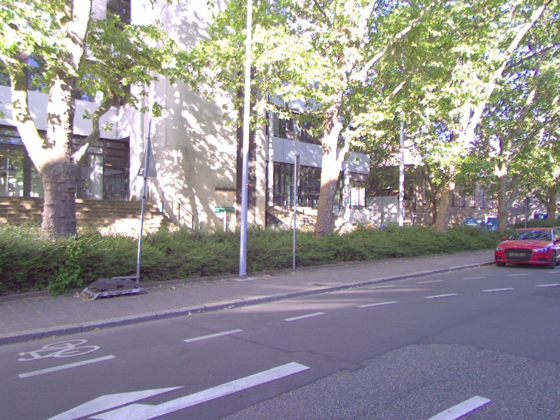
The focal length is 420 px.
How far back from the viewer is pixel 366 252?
14962mm

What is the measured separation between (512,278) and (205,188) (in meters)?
12.6

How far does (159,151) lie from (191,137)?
1.57 m

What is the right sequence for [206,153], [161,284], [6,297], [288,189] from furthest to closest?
[288,189] → [206,153] → [161,284] → [6,297]

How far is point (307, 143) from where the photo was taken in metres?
32.4

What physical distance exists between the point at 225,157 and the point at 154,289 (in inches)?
502

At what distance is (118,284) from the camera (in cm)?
766

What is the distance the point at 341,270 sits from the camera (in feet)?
40.8

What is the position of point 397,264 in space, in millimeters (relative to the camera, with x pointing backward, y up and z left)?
(-14648, -1763, -3910)

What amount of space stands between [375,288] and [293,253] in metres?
2.76

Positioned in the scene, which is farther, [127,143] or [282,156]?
[282,156]

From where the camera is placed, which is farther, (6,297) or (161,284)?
(161,284)

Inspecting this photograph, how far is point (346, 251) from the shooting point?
14.0 meters

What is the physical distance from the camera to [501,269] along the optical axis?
14721mm

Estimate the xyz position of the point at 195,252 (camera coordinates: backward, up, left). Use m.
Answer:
(-10.27, -1.00, 2.12)

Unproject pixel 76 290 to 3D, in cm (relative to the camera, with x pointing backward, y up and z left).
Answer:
(-760, -147, 387)

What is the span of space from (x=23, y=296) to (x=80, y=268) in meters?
1.07

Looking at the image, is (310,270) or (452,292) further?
(310,270)

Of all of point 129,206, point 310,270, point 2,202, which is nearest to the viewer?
point 310,270

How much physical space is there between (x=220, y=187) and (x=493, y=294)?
13.3 metres

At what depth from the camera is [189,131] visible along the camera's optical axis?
19.0 metres

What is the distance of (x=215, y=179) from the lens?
20051 mm

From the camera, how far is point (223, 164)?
20.4 m
